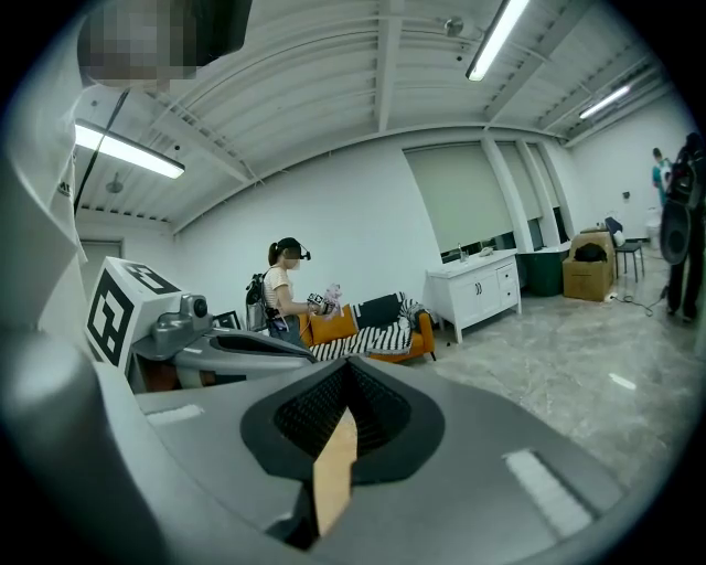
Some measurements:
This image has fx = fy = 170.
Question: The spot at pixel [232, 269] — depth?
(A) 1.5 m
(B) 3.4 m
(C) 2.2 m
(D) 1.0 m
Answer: C

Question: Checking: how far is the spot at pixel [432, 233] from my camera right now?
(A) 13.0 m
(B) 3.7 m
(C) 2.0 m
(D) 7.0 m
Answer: C

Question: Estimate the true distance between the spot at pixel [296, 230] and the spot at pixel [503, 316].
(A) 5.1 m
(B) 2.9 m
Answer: B

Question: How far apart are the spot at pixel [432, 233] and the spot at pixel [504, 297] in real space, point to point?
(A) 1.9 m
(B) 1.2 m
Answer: B

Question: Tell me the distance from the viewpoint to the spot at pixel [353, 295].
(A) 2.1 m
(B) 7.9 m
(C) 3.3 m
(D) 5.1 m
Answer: A

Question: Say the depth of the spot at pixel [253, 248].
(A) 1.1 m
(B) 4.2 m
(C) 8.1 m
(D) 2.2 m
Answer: D

